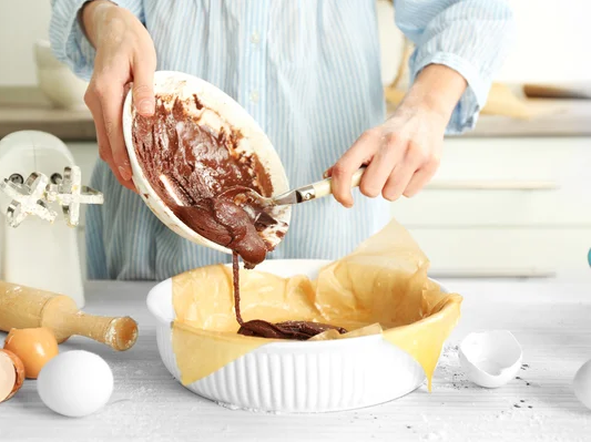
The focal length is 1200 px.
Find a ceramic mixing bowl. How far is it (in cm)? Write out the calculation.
Location: (215, 122)
Edges: (155, 73), (279, 239)
Apparent span = sqrt((279 - 155)^2 + (239 - 73)^2) = 207 px
Real span: about 18.8 cm
Distance from the camera = focal length * real span / apparent span = 1200 * 18.8 / 207 = 109.0 cm
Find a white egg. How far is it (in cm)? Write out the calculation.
Location: (75, 383)
Edges: (37, 388), (112, 379)
Apparent span = sqrt((112 - 37)^2 + (388 - 379)^2) = 76 px
Real span: about 5.8 cm
Distance from the camera = focal length * real span / apparent span = 1200 * 5.8 / 76 = 91.6 cm
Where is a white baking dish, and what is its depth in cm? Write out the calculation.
Location: (296, 365)
Edges: (156, 338), (423, 382)
Apparent span = sqrt((423 - 156)^2 + (382 - 338)^2) = 271 px
Real span: about 20.6 cm
Distance from the camera = focal length * real span / apparent span = 1200 * 20.6 / 271 = 91.2 cm
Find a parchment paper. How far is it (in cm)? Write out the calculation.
Location: (326, 298)
Edges: (173, 322), (457, 294)
Apparent span = sqrt((457 - 173)^2 + (322 - 294)^2) = 285 px
Real span: about 26.3 cm
Distance from the camera = focal length * real span / apparent span = 1200 * 26.3 / 285 = 110.7 cm
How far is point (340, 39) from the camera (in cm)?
125.7
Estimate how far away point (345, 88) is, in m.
1.269
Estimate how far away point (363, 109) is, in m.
1.278
